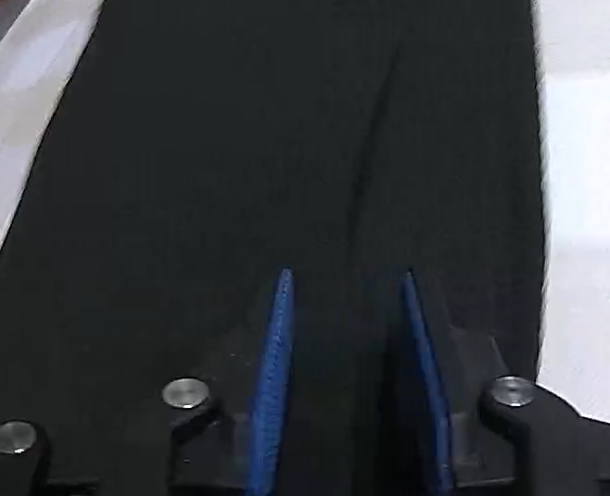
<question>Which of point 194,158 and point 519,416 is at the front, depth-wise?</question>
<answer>Point 519,416, it seems.</answer>
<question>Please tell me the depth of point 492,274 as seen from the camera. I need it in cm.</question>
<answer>It's 18.0 cm away.</answer>
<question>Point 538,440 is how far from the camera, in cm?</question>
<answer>Approximately 7.1 cm.</answer>
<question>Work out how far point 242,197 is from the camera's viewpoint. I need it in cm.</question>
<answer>23.5 cm from the camera.</answer>
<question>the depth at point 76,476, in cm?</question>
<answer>7.1 cm.</answer>
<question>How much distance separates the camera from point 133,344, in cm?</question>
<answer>Its depth is about 22.3 cm.</answer>
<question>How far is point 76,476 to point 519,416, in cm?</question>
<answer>Best guess: 6.3 cm.</answer>
